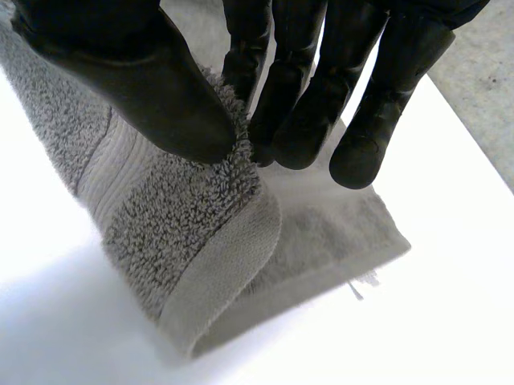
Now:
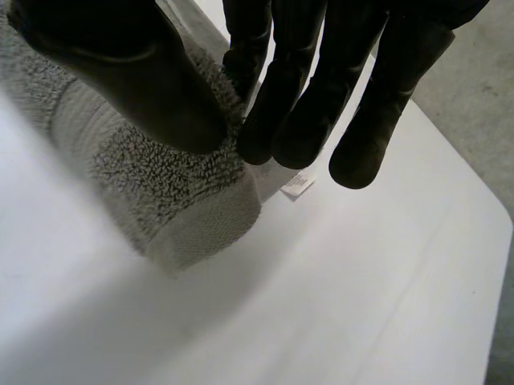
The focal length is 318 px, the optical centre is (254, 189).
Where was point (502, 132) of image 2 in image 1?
out of view
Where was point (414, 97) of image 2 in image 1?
[496, 162]
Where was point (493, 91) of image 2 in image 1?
out of view
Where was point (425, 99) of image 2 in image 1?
[509, 166]
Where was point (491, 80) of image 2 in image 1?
out of view
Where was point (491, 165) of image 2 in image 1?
out of view
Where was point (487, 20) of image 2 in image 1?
out of view
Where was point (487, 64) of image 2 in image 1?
out of view
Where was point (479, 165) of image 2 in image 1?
out of view
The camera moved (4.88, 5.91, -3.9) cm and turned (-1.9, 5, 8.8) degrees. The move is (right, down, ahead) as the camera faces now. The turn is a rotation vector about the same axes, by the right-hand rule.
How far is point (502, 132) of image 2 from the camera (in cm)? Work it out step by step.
In image 1: out of view, so can't triangulate
Depth by eye ≈ 58.8 cm
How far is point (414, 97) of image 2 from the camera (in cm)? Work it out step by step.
In image 1: (496, 162)
Lens distortion: small
With the camera's turn undone = (496, 162) rotated by (1.9, -5, -8.8) degrees = (449, 121)
Disparity in x = 449 − 414 = 35 px
Pixels from centre = 449 − 254 = 195 px
Depth = (focal length × move right − pixels from centre × move ahead) ÷ disparity = (318 × 4.88 − 195 × (-3.9)) ÷ 35 = (1551.84 − (-760.5)) ÷ 35 = 2312.34 ÷ 35 = 66.1 cm
